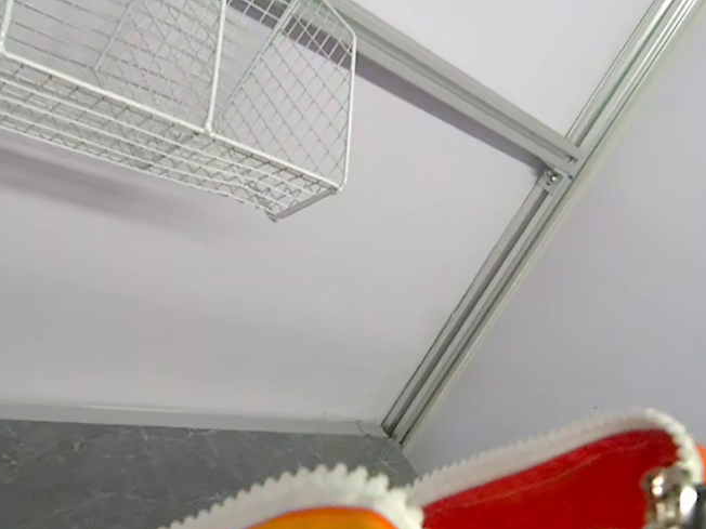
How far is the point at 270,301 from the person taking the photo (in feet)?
2.433

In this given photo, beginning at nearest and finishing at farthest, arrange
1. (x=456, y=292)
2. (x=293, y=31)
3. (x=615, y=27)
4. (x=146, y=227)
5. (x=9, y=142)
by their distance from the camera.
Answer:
(x=9, y=142) → (x=293, y=31) → (x=146, y=227) → (x=615, y=27) → (x=456, y=292)

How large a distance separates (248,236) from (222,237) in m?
0.026

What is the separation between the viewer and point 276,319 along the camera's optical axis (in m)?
0.758

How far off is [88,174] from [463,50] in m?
0.353

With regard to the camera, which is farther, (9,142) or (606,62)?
(606,62)

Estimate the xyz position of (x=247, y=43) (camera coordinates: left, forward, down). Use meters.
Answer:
(0.080, 0.563, -0.162)

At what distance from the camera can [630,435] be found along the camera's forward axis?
0.574 ft

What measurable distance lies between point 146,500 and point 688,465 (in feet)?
1.702

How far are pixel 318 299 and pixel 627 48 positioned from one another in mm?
443

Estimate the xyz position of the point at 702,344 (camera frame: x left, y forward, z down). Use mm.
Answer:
(-360, 737, 75)

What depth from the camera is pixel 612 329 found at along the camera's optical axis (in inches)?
31.64

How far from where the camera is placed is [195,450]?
0.690 metres

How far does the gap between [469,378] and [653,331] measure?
23.5cm

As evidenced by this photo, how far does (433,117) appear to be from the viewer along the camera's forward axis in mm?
723

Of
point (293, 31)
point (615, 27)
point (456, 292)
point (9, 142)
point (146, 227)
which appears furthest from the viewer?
point (456, 292)

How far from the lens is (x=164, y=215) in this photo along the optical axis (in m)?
0.625

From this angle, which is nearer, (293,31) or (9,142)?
(9,142)

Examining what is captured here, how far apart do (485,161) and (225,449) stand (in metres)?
0.391

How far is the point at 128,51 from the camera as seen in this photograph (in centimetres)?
52.0

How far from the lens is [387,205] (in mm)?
756

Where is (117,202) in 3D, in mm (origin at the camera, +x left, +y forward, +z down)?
(186, 595, -48)
